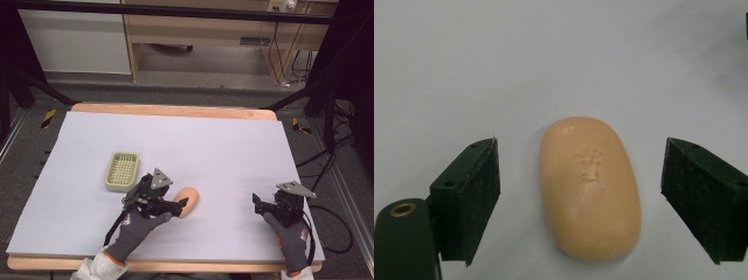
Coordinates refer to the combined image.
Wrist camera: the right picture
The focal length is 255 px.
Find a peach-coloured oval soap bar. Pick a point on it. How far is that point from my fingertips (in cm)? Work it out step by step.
Where the fingertips would meet: at (575, 157), depth ≈ 11.4 cm
Peach-coloured oval soap bar: at (590, 188), depth ≈ 14.2 cm
Ahead = object depth - fingertip depth = 14.2 - 11.4 = 2.8 cm
Right of the fingertips ≈ 1.1 cm
Down from the fingertips ≈ 1.9 cm
Total distance = √(ahead² + right² + down²) = √(2.8² + 1.1² + 1.9²) = 3.6 cm
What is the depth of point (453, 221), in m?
0.068
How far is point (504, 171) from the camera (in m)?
0.169
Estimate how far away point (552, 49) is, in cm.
24.1
